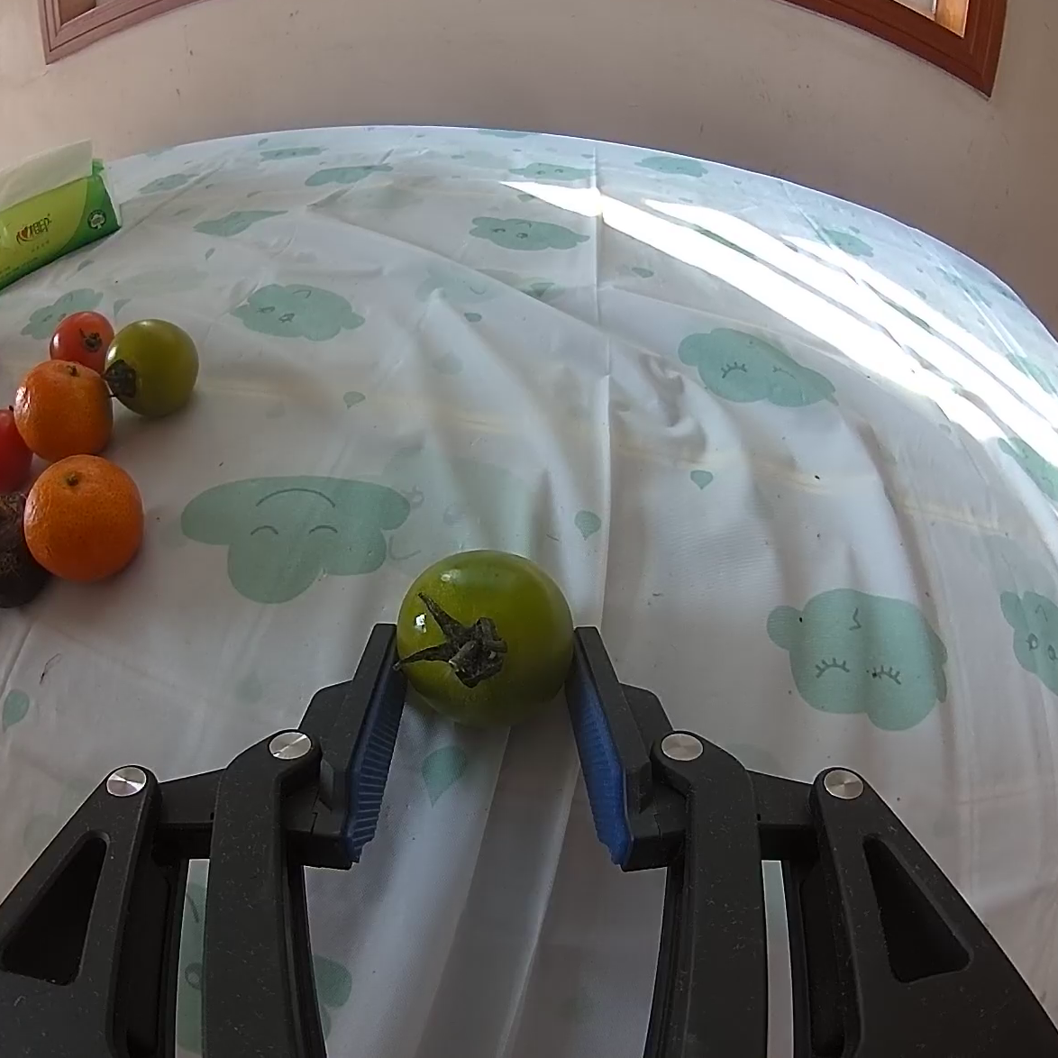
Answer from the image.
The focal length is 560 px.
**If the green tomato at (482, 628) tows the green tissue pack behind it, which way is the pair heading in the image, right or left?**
right

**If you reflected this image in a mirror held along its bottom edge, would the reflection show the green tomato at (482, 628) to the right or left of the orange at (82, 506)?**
right

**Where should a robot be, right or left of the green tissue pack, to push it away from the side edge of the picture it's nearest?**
left

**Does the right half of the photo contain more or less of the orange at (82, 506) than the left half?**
less

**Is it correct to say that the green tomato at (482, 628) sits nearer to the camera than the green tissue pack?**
yes

